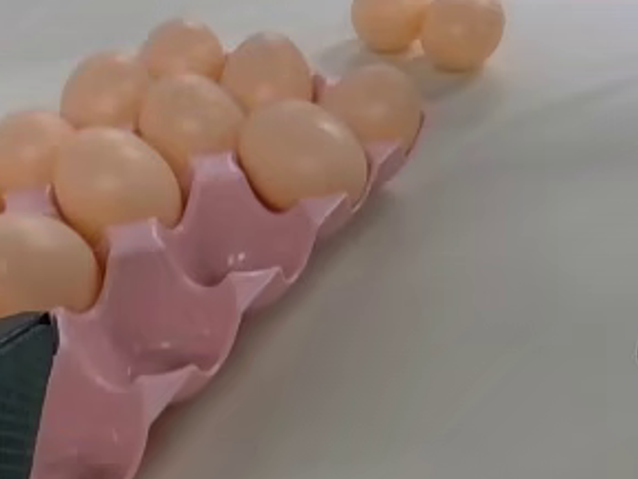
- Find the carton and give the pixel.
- column 213, row 254
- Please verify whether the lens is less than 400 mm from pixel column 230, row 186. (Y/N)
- Y
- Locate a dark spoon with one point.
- This image doesn't seem to have a dark spoon in it.
